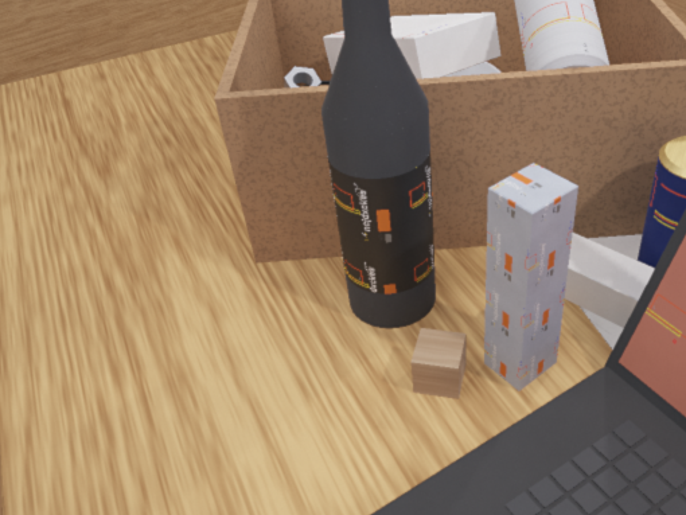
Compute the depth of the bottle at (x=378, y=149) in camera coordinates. 47.0 cm
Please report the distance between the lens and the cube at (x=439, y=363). 50.1 cm
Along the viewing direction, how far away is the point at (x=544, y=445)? 46.4 cm
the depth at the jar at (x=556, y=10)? 56.1 cm
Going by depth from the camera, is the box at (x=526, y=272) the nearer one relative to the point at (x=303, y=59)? yes
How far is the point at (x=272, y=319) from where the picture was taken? 60.7 cm
